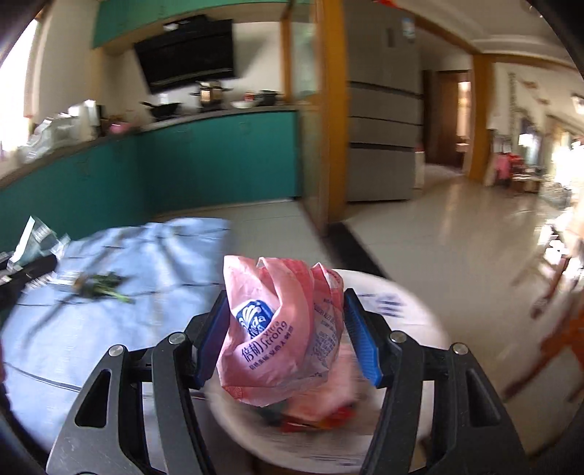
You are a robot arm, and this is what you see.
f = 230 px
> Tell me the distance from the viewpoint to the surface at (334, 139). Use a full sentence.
Along the camera's viewing axis, the surface at (334, 139) is 46.1 in out.
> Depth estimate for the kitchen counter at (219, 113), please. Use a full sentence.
The kitchen counter at (219, 113) is at a depth of 56.0 in.
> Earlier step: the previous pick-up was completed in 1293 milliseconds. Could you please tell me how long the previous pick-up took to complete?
The previous pick-up took 1293 milliseconds to complete.
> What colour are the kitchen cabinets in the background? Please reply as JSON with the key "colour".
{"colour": "green"}
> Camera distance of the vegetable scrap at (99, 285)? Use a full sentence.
From the viewpoint of this photo, the vegetable scrap at (99, 285) is 10.4 in away.
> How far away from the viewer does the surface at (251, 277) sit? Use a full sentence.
The photo places the surface at (251, 277) at a depth of 4.1 in.
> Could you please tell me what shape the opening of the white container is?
The opening of the white container is round.
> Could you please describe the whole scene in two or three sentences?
A black gripper holds a crumpled pink and white plastic wrapper above a round white container that already has some items inside. To the left is a table with a light blue covering and a piece of greenery on it. Behind are green kitchen cabinets with a counter, and an open room stretches away to the right.
